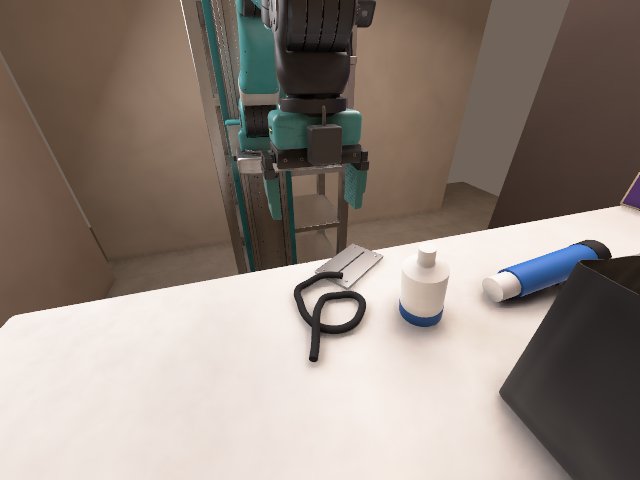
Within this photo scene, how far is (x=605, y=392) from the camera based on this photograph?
239mm

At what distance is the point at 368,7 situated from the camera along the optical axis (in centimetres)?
71.0

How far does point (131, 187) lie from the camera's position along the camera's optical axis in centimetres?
188.6

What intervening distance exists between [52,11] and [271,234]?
5.509ft

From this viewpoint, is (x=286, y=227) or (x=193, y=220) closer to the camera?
(x=286, y=227)

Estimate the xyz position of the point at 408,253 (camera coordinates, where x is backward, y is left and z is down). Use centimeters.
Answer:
(-65.0, -21.8, 3.3)

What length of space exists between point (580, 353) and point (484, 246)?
465 millimetres

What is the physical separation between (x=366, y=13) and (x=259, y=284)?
0.774m

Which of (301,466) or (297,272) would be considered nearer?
(301,466)

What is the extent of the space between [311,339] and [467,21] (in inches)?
103.84

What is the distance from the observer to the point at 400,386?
368 millimetres

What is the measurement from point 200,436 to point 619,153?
5.264 ft

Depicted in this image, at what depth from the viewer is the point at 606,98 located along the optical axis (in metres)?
1.044

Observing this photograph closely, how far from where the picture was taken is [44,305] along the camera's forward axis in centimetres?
125.0

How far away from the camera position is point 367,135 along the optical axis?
219.8 cm

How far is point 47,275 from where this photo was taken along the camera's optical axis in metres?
1.296

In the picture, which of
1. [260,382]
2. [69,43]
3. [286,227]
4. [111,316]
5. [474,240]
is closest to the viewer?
[260,382]

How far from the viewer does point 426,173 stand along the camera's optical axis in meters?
2.556

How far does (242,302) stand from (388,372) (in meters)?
0.289

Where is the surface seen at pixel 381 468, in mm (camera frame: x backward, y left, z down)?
(-290, -68, 251)

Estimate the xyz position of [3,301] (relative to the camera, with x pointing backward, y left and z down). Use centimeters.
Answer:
(-105.5, 126.5, 24.6)

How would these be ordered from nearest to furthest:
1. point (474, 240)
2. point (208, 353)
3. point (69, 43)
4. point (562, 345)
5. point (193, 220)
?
point (562, 345) → point (208, 353) → point (474, 240) → point (69, 43) → point (193, 220)

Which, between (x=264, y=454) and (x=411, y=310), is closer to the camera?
(x=264, y=454)
